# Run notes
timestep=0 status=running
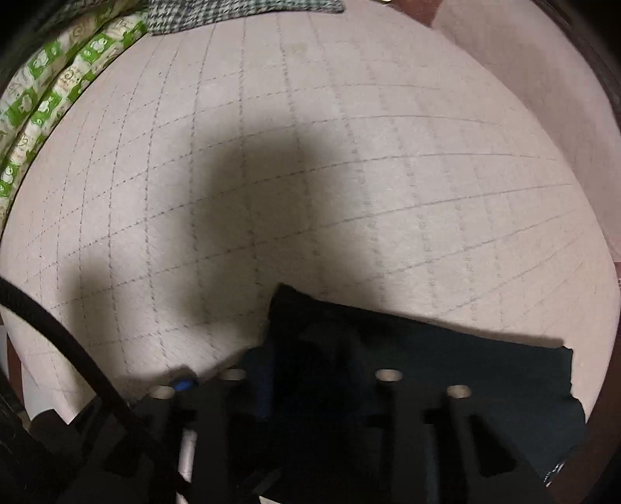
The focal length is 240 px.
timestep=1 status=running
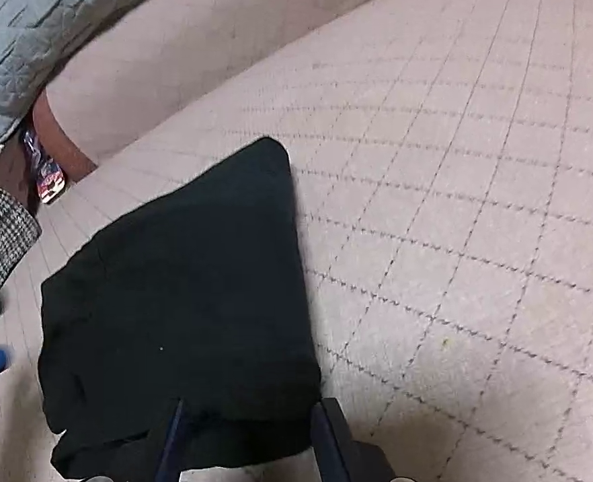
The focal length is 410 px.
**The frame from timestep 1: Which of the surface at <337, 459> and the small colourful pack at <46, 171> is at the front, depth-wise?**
the surface at <337, 459>

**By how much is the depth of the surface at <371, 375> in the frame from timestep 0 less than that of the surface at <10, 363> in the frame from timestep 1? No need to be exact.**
29 cm

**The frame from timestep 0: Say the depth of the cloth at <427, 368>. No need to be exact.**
12 cm

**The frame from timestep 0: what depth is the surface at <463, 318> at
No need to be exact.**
13 cm

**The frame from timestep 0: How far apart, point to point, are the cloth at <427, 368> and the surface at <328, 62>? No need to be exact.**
23 cm

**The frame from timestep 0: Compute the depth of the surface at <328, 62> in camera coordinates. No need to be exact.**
13 cm

